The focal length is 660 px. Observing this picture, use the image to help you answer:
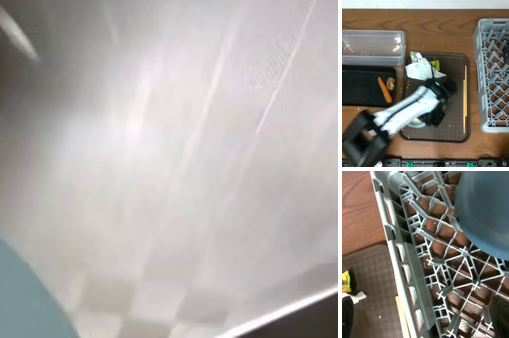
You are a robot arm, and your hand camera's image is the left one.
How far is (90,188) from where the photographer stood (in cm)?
14.3

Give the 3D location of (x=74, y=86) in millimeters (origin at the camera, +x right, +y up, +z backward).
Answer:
(-19, 16, -130)

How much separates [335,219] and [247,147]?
3.1 centimetres

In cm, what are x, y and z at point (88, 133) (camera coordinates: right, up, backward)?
(-1.7, 0.7, -13.6)

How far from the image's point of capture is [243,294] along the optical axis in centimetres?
16.7

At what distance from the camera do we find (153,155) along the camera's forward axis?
0.463 feet

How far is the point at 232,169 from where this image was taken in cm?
14.6

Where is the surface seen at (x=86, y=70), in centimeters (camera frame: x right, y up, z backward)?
(-1.6, 1.9, -12.9)

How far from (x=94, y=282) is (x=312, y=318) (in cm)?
5.9

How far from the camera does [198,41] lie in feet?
0.43

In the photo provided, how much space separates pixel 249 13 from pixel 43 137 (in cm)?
4.6

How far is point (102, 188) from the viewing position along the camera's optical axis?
0.14 metres

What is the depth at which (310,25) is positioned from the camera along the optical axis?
0.13 meters

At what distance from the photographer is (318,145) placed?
147mm

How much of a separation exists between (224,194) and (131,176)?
0.86 inches

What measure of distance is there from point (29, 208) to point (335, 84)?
68mm

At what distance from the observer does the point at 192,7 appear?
0.13 meters
